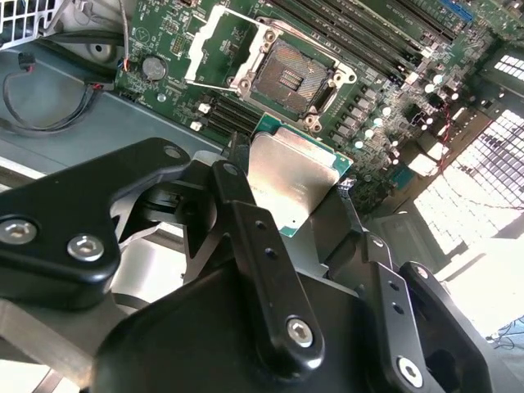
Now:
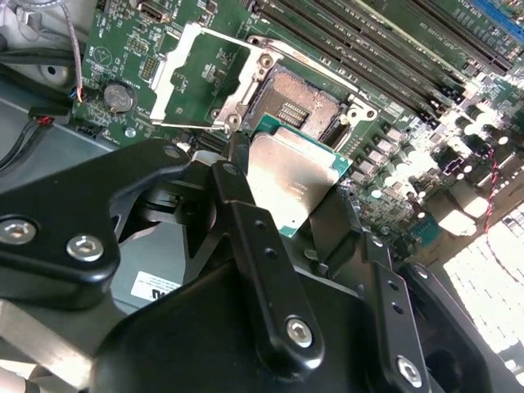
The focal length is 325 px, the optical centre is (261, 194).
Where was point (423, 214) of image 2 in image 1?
[397, 161]
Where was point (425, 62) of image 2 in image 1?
[391, 35]
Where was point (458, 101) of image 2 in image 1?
[417, 65]
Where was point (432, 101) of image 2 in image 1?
[399, 66]
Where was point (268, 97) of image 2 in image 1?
[272, 65]
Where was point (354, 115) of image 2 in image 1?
[338, 78]
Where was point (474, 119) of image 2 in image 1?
[432, 80]
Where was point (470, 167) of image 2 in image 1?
[431, 119]
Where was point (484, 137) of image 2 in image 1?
[441, 95]
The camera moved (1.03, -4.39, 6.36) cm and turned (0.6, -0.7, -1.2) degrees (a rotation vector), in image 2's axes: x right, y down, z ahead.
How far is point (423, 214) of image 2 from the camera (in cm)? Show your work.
Same point in image 1: (397, 161)
Lens distortion: small
Without the rotation = (397, 161) rotated by (-0.6, 0.7, 1.2) degrees = (402, 167)
Shift in y = 167 − 214 = -47 px
Pixels from centre = 167 − 194 = -27 px
Depth = (focal length × move down − pixels from centre × move ahead) / shift = (325 × (-4.39) − (-27) × 6.36) / (-47) = (-1426.75 − (-171.72)) / (-47) = -1255.03 / (-47) = 26.7 cm
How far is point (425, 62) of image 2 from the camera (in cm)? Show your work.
Same point in image 1: (391, 35)
Lens distortion: small
Without the rotation = (391, 35) rotated by (-0.6, 0.7, 1.2) degrees = (398, 41)
Shift in x = 398 − 425 = -27 px
Pixels from centre = 398 − 261 = 137 px
Depth = (focal length × move right − pixels from centre × move ahead) / shift = (325 × 1.03 − 137 × 6.36) / (-27) = (334.75 − 871.32) / (-27) = -536.57 / (-27) = 19.9 cm
